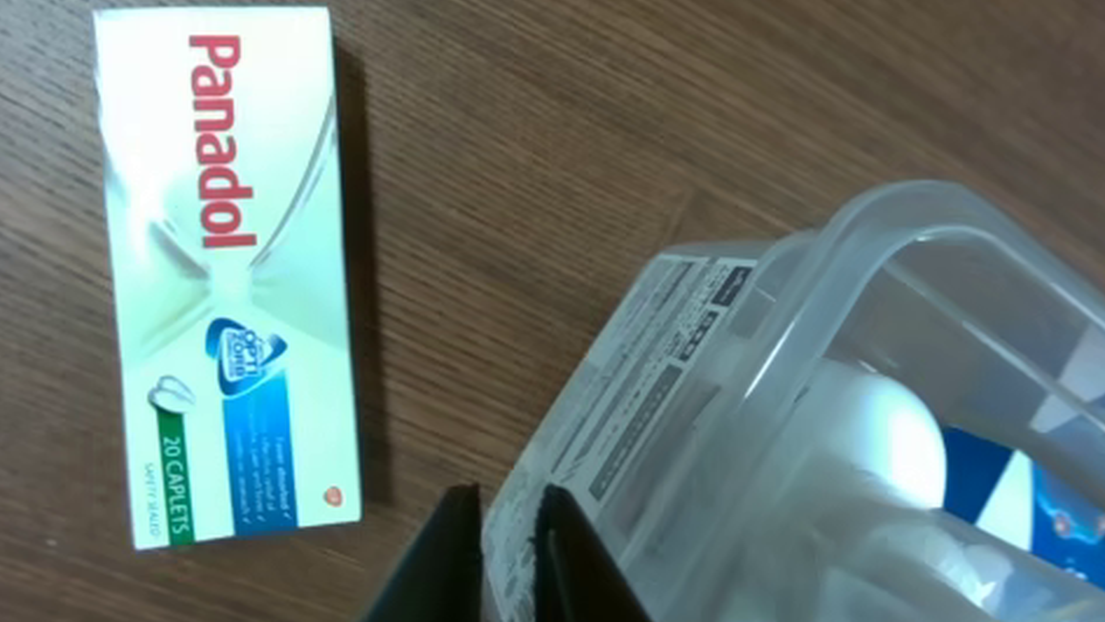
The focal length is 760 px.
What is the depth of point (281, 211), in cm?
17.2
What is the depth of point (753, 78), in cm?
22.1
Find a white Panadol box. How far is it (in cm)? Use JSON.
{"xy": [216, 75], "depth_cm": 16.7}
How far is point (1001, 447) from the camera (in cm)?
21.4
